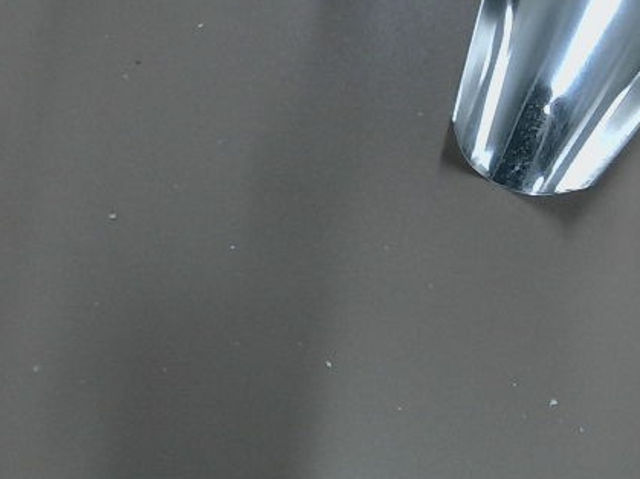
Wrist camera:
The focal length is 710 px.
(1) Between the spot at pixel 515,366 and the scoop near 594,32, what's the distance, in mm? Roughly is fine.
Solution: 152 mm
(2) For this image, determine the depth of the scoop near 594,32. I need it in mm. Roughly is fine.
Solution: 294 mm
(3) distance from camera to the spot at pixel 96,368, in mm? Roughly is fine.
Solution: 328 mm
